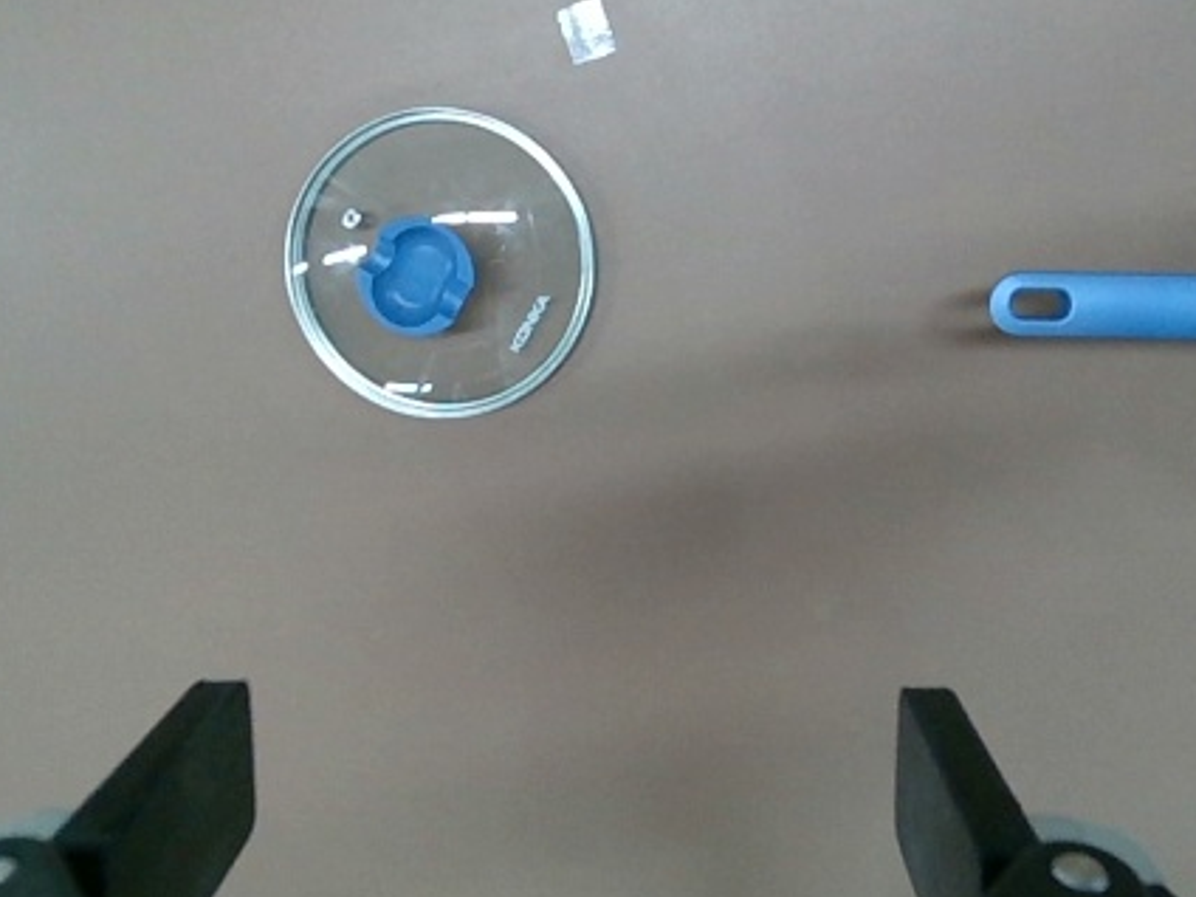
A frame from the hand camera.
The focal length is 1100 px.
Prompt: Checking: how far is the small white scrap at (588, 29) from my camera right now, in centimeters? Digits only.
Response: 58.3

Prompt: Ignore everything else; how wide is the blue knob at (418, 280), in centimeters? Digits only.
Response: 5.5

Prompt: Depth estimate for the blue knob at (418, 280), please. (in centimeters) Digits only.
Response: 55.9

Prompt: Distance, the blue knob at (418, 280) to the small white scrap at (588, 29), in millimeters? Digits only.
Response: 161

